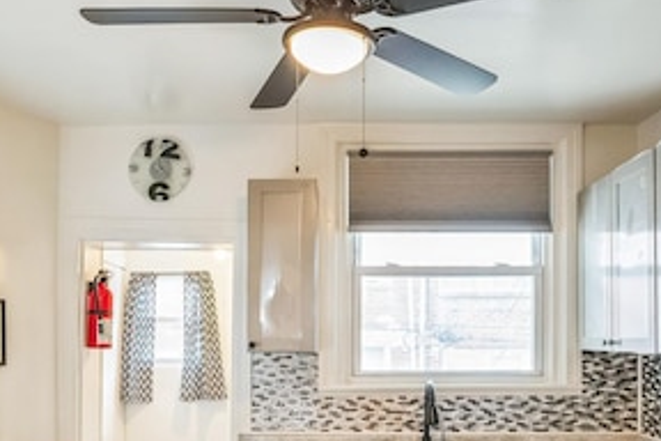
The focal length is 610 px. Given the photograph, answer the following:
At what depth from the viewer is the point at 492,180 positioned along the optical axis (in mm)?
3153

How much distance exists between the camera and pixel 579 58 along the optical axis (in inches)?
96.6

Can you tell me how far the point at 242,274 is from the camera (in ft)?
10.2

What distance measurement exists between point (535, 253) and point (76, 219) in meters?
2.34

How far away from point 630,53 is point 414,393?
170 cm

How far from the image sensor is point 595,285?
2.80m

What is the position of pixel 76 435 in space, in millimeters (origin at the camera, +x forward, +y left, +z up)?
(2890, 1257, -1066)

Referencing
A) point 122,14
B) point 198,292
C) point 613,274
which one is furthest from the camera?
point 198,292

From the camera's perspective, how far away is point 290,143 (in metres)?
3.20

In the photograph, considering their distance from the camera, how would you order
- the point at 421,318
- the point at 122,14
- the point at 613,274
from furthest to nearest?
the point at 421,318, the point at 613,274, the point at 122,14

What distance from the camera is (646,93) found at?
279 centimetres

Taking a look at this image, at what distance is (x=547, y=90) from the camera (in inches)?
109

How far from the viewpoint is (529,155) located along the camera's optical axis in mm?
3177

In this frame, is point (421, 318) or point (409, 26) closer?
point (409, 26)

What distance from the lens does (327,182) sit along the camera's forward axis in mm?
3142

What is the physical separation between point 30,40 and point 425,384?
213 centimetres

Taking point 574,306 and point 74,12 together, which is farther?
point 574,306

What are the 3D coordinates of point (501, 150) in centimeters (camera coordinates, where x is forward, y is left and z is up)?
(317, -85, 32)

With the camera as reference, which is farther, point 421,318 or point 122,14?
point 421,318

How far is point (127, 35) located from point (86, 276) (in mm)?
1382

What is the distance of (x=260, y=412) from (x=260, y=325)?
1.60 feet

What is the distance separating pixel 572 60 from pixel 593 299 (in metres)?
1.06

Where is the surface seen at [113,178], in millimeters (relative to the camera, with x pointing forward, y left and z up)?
(3190, 1100, 191)
